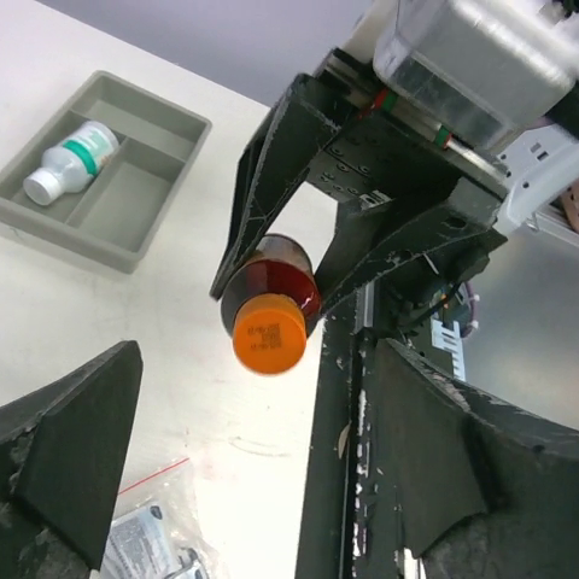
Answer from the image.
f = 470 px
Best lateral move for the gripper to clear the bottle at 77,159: right.
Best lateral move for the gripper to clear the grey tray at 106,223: right.
